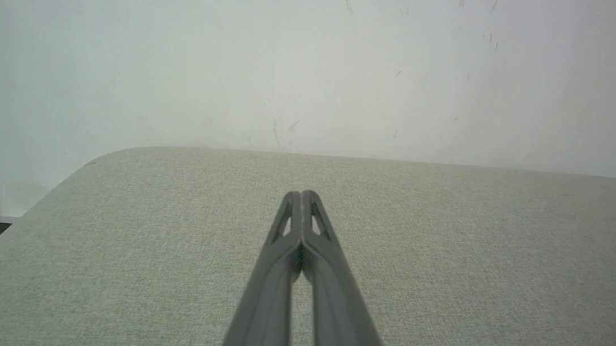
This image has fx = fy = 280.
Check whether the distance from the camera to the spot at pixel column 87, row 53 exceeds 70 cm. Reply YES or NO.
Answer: NO.
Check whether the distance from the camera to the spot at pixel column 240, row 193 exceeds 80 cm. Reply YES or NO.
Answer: NO.
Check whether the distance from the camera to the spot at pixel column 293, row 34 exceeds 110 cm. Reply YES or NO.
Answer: NO.
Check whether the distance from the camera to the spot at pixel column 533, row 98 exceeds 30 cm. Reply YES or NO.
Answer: YES.
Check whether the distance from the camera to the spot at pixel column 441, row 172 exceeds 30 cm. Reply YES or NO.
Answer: YES.
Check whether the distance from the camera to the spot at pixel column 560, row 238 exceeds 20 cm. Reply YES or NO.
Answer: YES.
